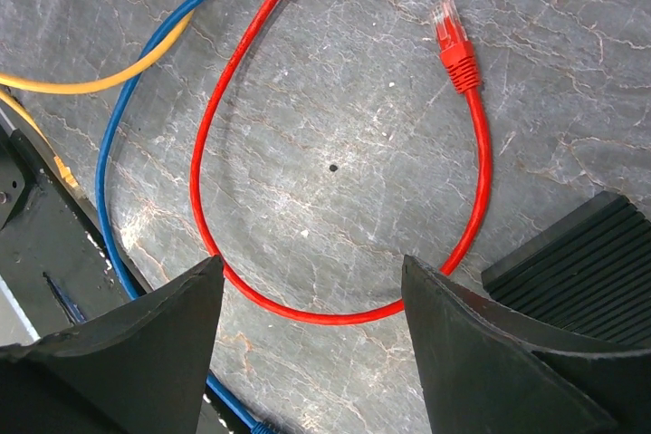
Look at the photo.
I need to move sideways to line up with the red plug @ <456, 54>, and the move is 68 mm to the right.
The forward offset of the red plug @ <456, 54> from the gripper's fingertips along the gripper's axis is 94 mm.
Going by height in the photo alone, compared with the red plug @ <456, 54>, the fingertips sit lower.
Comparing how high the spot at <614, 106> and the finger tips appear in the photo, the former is higher.
